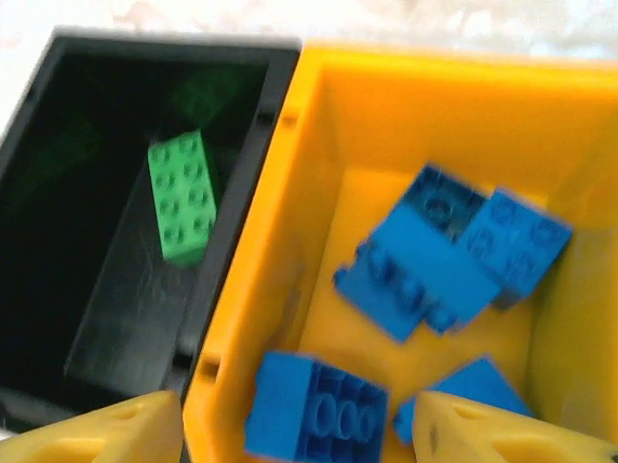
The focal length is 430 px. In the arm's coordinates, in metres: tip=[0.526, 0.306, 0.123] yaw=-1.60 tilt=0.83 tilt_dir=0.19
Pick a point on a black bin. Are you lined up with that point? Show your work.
Black bin: at (15, 204)
Spot straight below the gripper: (335, 411)
Gap right in the picture ≈ -0.133 m
Gap up in the picture ≈ 0.085 m
Picture right, in the arm's axes = (cos(yaw), sin(yaw)) = (cos(-1.60), sin(-1.60)) = (-0.029, -1.000)
Picture up, in the arm's axes = (-sin(yaw), cos(yaw)) = (1.000, -0.029)
Move = gap right · picture right + gap up · picture up = -0.133 · (-0.029, -1.000) + 0.085 · (1.000, -0.029) = (0.089, 0.131) m
Goal = tip + move = (0.526, 0.306) + (0.089, 0.131) = (0.615, 0.437) m
Distance to move = √(0.089² + 0.131²) = 0.158 m
Lined up (within 0.02 m)? 0.158 ≥ 0.02, so no
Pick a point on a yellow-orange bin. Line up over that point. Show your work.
Yellow-orange bin: at (403, 108)
Spot straight below the gripper: (335, 411)
Gap right in the picture ≈ 0.034 m
Gap up in the picture ≈ 0.110 m
Picture right, in the arm's axes = (cos(yaw), sin(yaw)) = (cos(-1.60), sin(-1.60)) = (-0.029, -1.000)
Picture up, in the arm's axes = (-sin(yaw), cos(yaw)) = (1.000, -0.029)
Move = gap right · picture right + gap up · picture up = 0.034 · (-0.029, -1.000) + 0.110 · (1.000, -0.029) = (0.109, -0.037) m
Goal = tip + move = (0.526, 0.306) + (0.109, -0.037) = (0.635, 0.269) m
Distance to move = √(0.109² + (-0.037)²) = 0.115 m
Lined up to begin with (within 0.02 m)? 0.115 ≥ 0.02, so no
